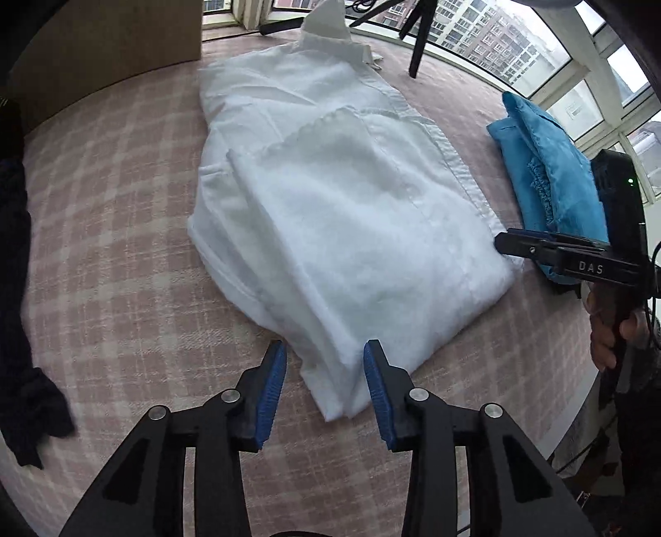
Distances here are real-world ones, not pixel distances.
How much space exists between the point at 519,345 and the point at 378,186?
0.698 ft

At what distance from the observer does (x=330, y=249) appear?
0.451ft

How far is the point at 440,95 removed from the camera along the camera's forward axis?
0.29m

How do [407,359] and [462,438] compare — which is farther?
[407,359]

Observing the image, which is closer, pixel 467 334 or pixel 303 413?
pixel 303 413

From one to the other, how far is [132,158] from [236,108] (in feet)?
0.32

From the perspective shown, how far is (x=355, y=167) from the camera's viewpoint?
0.547 feet

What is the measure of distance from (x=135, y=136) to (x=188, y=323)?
0.18 m

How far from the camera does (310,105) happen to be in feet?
0.62

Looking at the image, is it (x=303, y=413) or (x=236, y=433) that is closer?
(x=236, y=433)

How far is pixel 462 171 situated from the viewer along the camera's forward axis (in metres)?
0.22

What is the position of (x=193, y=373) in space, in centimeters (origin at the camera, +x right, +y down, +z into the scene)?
(-7.8, 5.5, 12.6)

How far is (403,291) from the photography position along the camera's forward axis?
145mm

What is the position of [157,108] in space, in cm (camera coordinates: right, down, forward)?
(-16.7, -16.5, 16.4)

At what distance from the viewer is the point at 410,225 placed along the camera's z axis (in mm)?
165

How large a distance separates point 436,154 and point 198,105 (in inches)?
9.30

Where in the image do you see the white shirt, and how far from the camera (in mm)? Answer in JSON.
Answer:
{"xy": [331, 198], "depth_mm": 149}

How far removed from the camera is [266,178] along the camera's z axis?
0.14m
